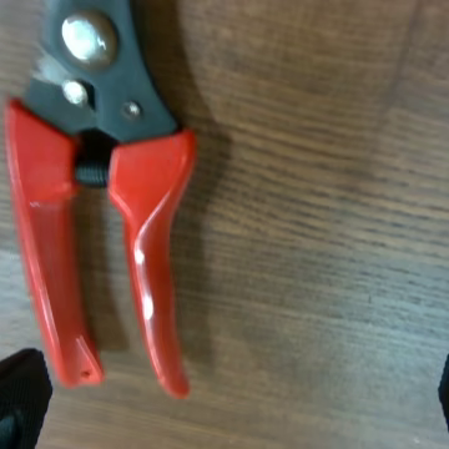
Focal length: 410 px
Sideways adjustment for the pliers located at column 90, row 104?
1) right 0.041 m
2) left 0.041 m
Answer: 2
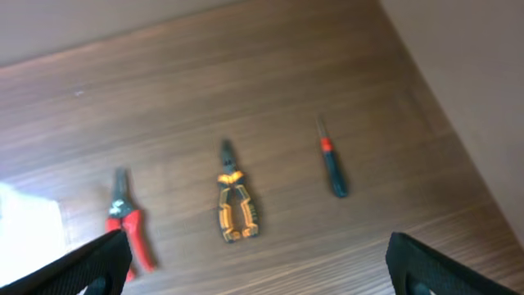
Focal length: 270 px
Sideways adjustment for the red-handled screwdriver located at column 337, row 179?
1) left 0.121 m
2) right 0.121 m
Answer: 2
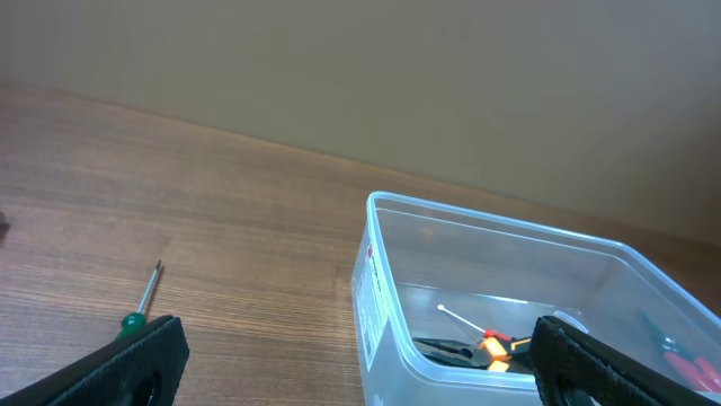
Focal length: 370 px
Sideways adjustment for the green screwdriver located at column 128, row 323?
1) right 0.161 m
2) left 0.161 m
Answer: 2
